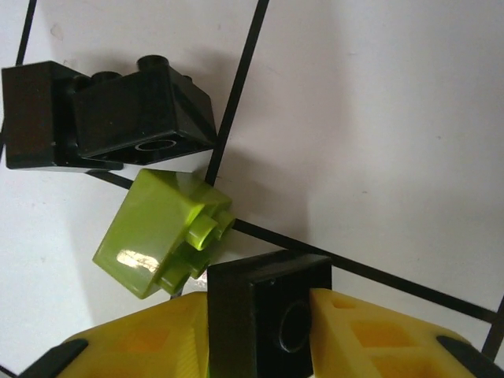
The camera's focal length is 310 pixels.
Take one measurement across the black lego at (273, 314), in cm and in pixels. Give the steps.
Physical size ≈ 2.7 cm
Endpoints: (208, 314), (310, 314)
Size in pixels = 310 - 208 = 102 px
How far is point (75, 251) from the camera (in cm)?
12.8
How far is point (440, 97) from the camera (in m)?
0.09
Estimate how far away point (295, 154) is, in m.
0.10
